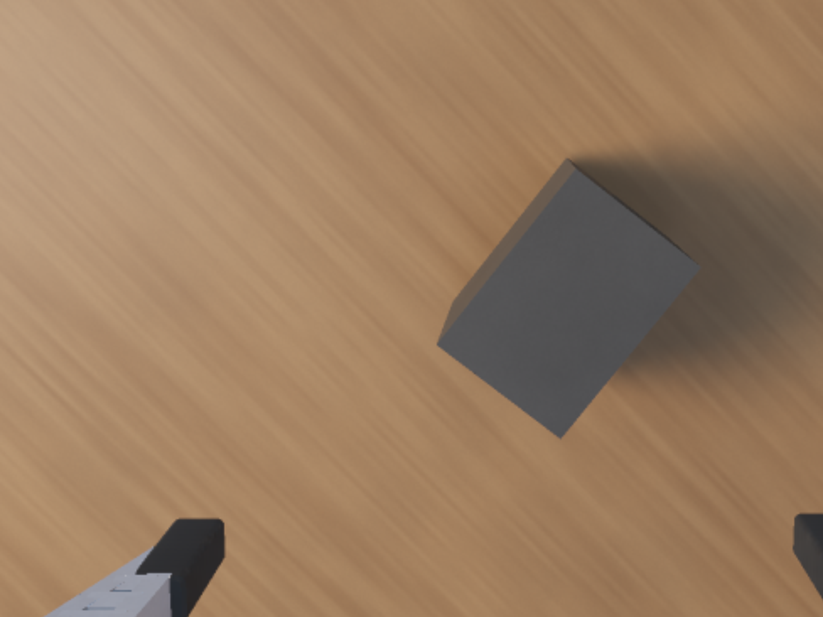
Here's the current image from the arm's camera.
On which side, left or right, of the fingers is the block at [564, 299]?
Right.
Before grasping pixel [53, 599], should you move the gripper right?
No.
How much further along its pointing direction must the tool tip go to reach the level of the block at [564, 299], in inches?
2 inches.
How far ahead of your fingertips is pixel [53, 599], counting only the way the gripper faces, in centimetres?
10 centimetres.
